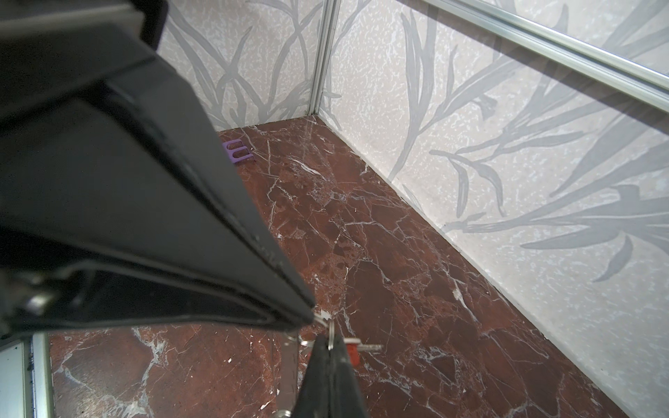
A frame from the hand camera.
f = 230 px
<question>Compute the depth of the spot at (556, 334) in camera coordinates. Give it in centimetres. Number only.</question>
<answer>50.3</answer>
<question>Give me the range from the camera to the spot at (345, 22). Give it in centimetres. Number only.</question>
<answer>67.6</answer>
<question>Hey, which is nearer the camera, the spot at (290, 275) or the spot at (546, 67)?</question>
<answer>spot at (290, 275)</answer>
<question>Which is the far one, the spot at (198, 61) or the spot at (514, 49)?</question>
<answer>spot at (198, 61)</answer>
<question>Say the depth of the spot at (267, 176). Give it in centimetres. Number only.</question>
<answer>59.4</answer>
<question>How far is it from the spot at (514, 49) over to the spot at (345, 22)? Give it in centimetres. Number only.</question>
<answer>44.6</answer>
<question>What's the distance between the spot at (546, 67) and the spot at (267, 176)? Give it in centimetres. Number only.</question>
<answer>57.5</answer>
